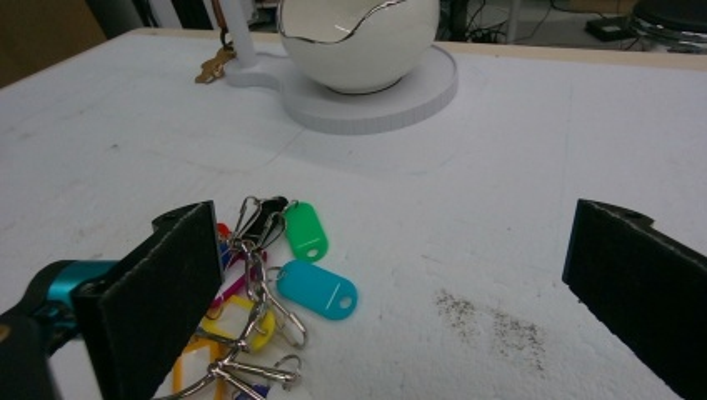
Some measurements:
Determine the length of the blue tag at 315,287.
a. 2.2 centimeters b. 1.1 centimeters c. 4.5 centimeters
c
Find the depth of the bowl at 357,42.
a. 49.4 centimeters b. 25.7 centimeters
b
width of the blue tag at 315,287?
2.0 centimeters
